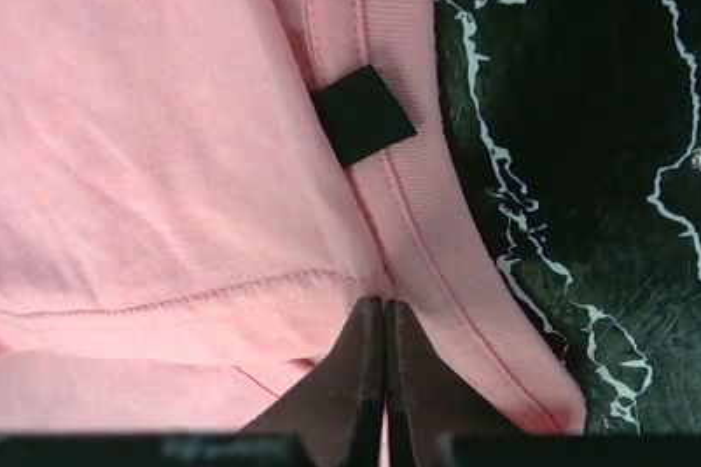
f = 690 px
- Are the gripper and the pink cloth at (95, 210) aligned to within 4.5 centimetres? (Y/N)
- N
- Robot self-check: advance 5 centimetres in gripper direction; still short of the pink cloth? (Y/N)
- N
